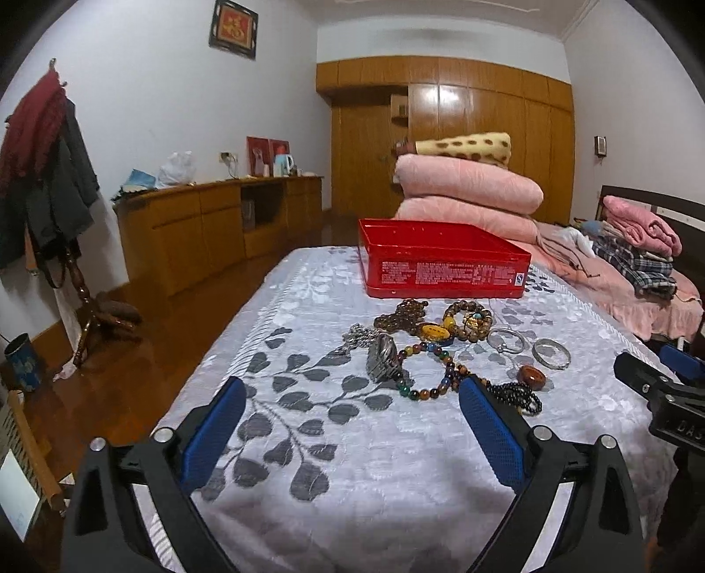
In the comparison between the red tin located at column 441, row 265 and the spot at column 454, row 98, the closer to the camera is the red tin located at column 441, row 265.
Of the spot at column 551, row 138 and the spot at column 283, row 520, the one sitting further away is the spot at column 551, row 138.
From the spot at column 283, row 520 to the red tin located at column 441, row 265 it is 1.0ft.
The spot at column 209, row 296 sits 4.8ft from the camera.
Measured from the camera, the spot at column 143, row 166 is 4.1ft away.
